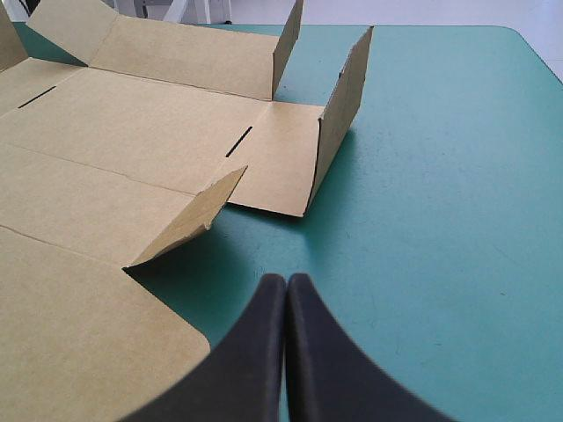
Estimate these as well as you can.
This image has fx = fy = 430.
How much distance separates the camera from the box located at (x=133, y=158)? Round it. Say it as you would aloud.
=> forty-four centimetres
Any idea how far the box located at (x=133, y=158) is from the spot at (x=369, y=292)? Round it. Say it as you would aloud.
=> twenty-seven centimetres
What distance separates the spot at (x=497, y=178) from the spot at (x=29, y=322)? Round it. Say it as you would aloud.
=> forty-one centimetres
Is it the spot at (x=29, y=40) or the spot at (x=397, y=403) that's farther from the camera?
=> the spot at (x=29, y=40)
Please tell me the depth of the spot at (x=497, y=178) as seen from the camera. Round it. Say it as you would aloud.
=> forty-two centimetres
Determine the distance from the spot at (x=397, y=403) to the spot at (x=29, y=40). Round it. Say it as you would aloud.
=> seventy-seven centimetres
